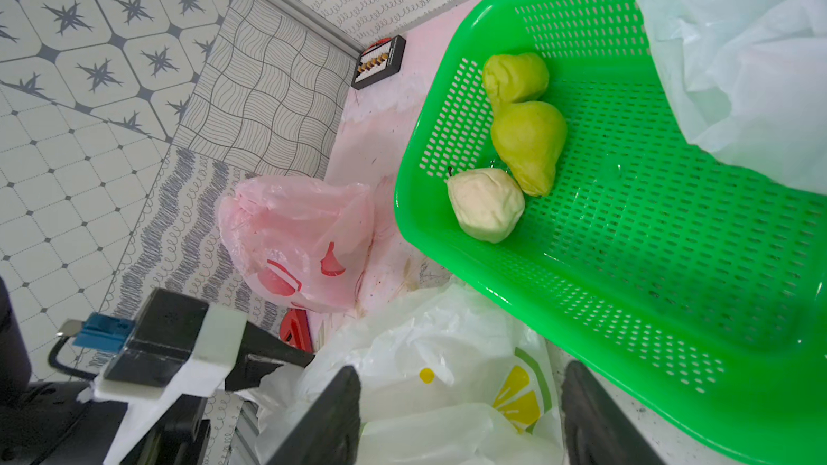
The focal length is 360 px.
> Which half of a non-mirrored copy of this photo contains the part of the green basket at pixel (769, 308), left or right?
right
> Suppose the image is cut down the middle and the two halves trade places. Would the part of the green basket at pixel (769, 308) then sit in the right-hand half?
no
